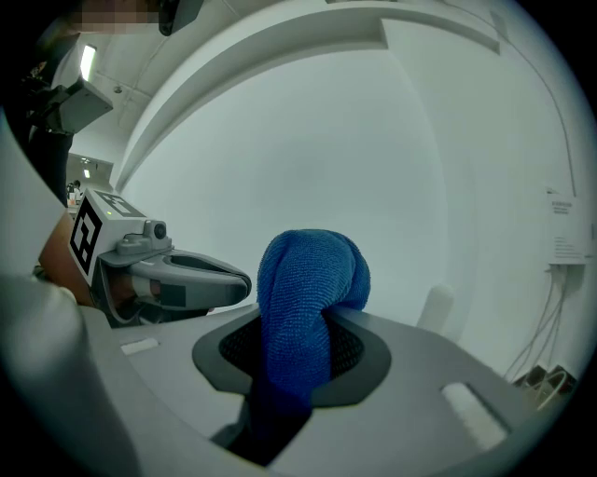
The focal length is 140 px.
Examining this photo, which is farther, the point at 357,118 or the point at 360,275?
the point at 357,118

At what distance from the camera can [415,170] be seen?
278 millimetres

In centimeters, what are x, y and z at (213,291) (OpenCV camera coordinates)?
(-6.9, 4.4, 9.9)

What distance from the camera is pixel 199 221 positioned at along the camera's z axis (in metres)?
0.506

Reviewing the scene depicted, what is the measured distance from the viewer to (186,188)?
0.543 m

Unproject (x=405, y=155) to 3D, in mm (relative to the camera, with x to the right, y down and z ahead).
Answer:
(278, -213, 285)

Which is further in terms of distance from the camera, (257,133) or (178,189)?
(178,189)

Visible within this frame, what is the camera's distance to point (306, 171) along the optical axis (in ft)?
1.229

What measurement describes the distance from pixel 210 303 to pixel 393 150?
0.471 metres

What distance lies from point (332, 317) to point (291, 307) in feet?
0.089

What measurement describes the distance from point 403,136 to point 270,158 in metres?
0.398

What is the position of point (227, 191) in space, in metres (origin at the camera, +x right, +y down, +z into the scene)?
(-0.257, -0.163, 0.463)

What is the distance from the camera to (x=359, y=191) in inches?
13.05

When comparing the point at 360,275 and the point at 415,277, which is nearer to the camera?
the point at 360,275

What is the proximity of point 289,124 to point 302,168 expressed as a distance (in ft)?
0.585

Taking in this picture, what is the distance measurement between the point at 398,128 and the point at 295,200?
36.6 cm

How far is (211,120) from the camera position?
531 mm

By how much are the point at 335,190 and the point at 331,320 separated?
333mm

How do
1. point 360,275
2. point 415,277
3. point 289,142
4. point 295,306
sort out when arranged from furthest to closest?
point 289,142
point 415,277
point 360,275
point 295,306

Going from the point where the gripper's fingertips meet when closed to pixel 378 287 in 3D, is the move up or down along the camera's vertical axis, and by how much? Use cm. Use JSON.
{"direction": "down", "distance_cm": 7.7}

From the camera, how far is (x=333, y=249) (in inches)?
3.60

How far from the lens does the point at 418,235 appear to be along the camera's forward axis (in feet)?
0.928

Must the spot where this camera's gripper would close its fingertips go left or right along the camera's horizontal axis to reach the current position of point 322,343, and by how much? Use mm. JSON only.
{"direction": "right", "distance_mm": 22}

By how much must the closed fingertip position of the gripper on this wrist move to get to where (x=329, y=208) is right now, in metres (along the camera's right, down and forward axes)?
(0.088, -0.127, 0.251)

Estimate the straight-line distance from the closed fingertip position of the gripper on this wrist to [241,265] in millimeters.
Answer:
385

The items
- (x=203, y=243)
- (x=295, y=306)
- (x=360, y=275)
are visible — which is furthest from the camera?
(x=203, y=243)

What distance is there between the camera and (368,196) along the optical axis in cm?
32.4
